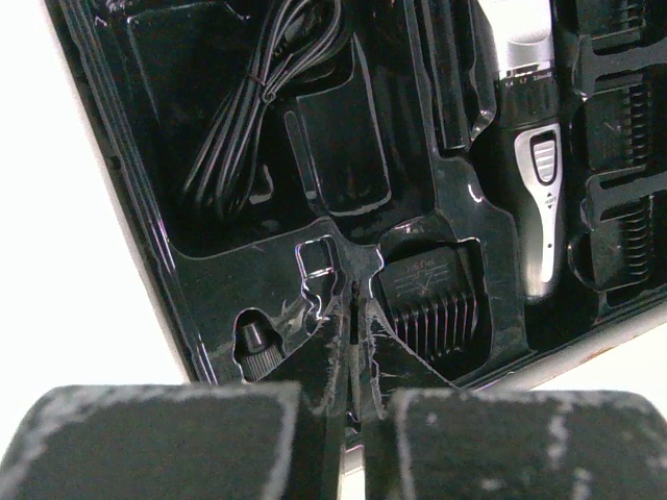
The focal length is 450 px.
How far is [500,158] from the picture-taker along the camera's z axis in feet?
0.623

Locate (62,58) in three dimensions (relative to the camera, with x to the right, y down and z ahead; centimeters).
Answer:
(-7.5, -5.3, 12.8)

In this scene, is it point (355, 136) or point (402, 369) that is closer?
point (402, 369)

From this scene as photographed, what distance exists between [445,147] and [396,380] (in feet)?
0.397

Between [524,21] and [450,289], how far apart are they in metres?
0.117

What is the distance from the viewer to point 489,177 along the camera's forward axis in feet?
0.634

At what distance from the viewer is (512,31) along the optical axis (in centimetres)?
18.0

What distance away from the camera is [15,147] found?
0.177m

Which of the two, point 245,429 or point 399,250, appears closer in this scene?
point 245,429

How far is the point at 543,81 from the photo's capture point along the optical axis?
18.4 centimetres

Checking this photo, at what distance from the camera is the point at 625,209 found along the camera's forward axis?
0.701 feet

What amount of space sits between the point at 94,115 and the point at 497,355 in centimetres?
18.3

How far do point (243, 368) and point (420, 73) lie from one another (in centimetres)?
12.8

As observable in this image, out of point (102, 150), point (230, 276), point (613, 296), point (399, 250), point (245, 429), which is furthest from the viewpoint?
point (613, 296)

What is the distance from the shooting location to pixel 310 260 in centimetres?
16.8

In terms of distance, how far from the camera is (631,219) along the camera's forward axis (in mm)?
214

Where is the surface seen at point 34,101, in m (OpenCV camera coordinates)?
(-0.113, -0.056, 0.176)
